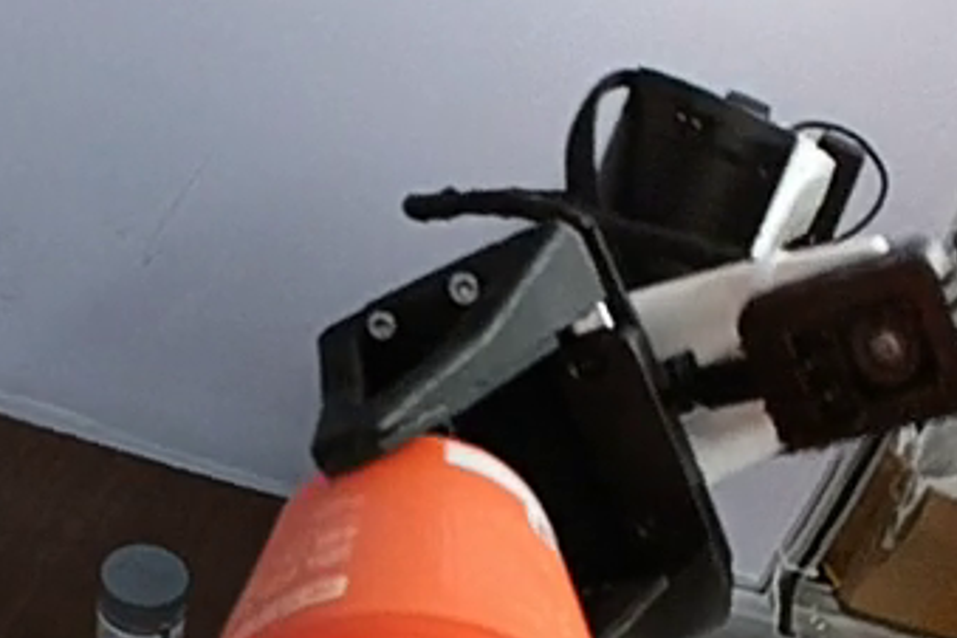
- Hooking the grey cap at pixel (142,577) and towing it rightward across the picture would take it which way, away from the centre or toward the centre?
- toward the centre
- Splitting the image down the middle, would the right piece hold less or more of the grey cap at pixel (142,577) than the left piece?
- less
